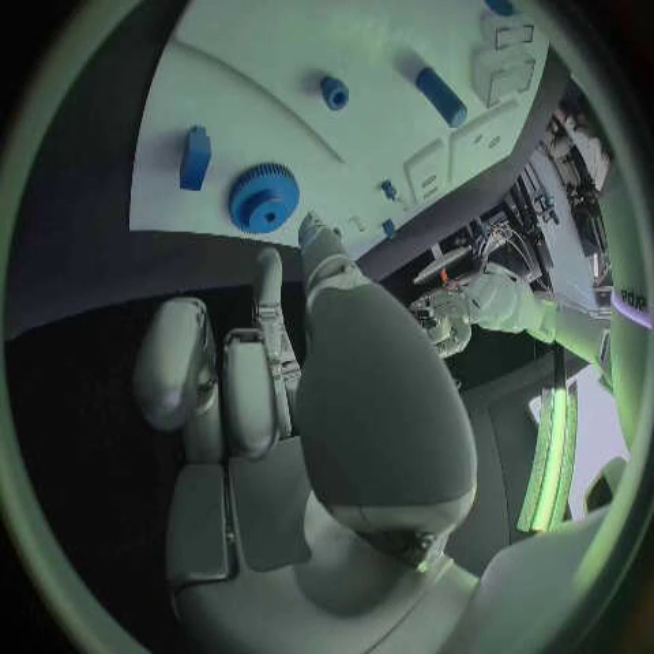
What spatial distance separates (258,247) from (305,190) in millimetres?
87

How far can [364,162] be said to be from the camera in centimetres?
14.8

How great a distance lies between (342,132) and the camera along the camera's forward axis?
106mm

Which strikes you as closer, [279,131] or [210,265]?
[279,131]

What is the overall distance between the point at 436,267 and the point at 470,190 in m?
1.367

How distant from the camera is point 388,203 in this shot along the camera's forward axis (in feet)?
0.770

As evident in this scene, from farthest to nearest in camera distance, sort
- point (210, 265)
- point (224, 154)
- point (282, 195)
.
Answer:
point (210, 265) > point (282, 195) > point (224, 154)

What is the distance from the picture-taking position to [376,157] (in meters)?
0.146

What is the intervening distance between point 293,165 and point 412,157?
0.450 ft

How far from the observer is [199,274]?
197 mm

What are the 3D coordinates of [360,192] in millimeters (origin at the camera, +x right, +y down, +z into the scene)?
(45, -128, 192)

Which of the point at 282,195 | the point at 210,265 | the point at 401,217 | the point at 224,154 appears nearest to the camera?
the point at 224,154

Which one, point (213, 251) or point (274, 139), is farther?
point (213, 251)

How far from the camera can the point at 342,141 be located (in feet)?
0.374

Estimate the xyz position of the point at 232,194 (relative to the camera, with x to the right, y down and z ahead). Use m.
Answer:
(-0.068, -0.082, 0.117)

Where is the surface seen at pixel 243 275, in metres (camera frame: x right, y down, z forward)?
(-0.119, -0.063, 0.259)

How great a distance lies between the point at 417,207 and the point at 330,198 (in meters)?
0.199

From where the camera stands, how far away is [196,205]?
11.1cm

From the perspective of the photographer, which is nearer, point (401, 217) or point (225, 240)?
point (225, 240)

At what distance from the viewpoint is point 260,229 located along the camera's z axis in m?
0.144

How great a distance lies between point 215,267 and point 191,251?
49 millimetres

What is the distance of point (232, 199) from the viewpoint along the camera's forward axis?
0.116 meters

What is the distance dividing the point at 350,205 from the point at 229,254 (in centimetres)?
15.5
